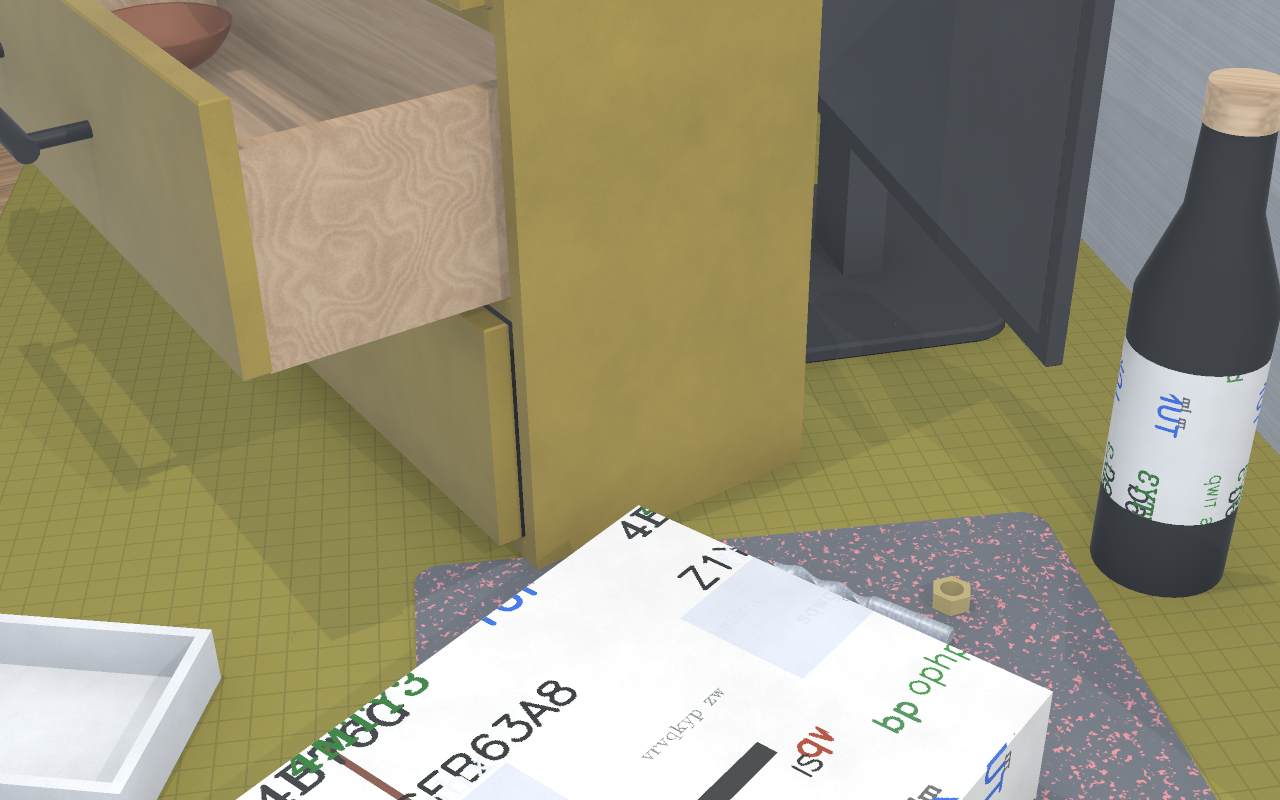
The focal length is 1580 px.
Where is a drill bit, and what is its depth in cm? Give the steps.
Location: (878, 605)
Edges: (780, 563), (952, 636)
Size in pixels = √((952 - 780)² + (636 - 563)²) = 187 px
Actual size ≈ 8.7 cm
Depth = focal length · actual size / size in pixels = 1580 · 8.7 / 187 = 73.5 cm
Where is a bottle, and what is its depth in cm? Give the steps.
Location: (1195, 358)
Edges: (1155, 595), (1247, 68)
Size in pixels = √((1247 - 1155)² + (595 - 68)²) = 535 px
Actual size ≈ 23.5 cm
Depth = focal length · actual size / size in pixels = 1580 · 23.5 / 535 = 69.4 cm
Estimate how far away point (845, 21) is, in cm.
87.4
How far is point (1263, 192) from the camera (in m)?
0.628
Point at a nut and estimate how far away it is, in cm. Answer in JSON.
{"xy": [951, 596], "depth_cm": 69.8}
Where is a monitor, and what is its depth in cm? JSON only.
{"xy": [959, 164], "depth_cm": 74.5}
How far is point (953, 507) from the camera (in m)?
0.773
